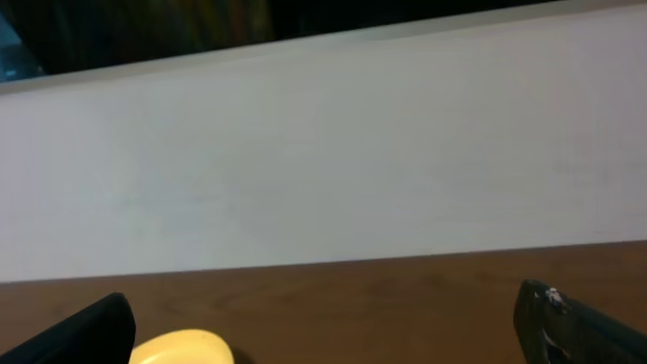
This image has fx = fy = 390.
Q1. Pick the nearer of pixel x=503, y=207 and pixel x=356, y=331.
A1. Pixel x=356, y=331

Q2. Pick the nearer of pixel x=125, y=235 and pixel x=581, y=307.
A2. Pixel x=581, y=307

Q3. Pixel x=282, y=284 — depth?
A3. About 637 millimetres

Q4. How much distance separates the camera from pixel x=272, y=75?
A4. About 605 millimetres

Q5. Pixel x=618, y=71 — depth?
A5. About 569 millimetres

